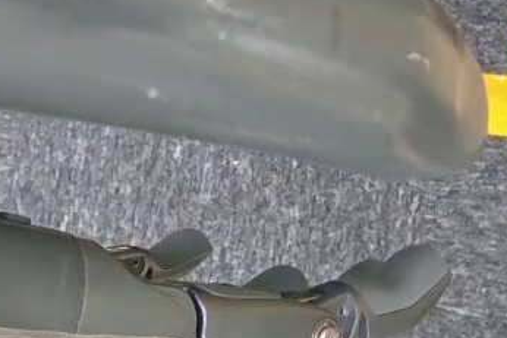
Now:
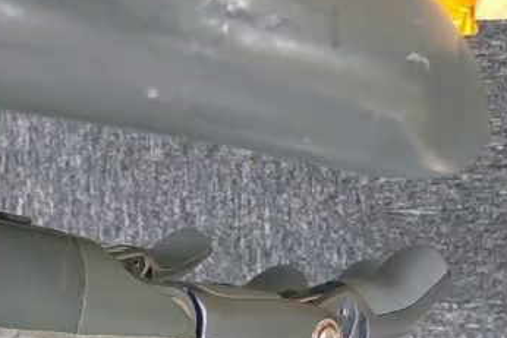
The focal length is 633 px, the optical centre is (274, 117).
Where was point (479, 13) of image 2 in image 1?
out of view
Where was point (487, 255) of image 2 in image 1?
out of view
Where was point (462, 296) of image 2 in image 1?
out of view
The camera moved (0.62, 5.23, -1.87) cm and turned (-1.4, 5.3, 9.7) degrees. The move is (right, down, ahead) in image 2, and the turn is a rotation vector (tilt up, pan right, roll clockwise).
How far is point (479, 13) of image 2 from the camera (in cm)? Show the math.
Match in image 1: out of view, so can't triangulate
Estimated depth ≈ 68.1 cm
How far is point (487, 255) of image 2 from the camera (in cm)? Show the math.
Match in image 1: out of view, so can't triangulate
Estimated depth ≈ 69.4 cm
